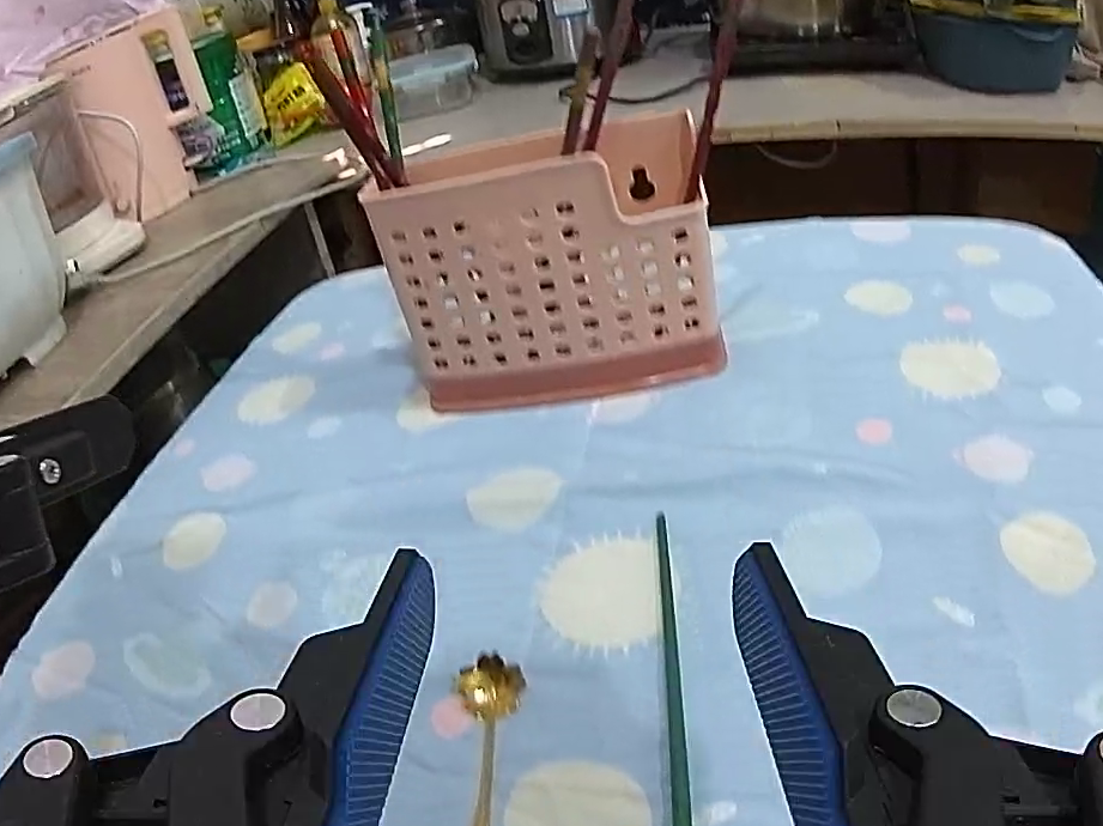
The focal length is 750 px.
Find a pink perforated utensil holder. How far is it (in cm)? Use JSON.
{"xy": [541, 274], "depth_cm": 39.8}
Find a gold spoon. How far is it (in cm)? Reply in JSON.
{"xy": [489, 685], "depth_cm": 28.1}
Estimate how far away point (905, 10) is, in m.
0.80
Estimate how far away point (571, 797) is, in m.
0.24
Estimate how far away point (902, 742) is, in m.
0.07
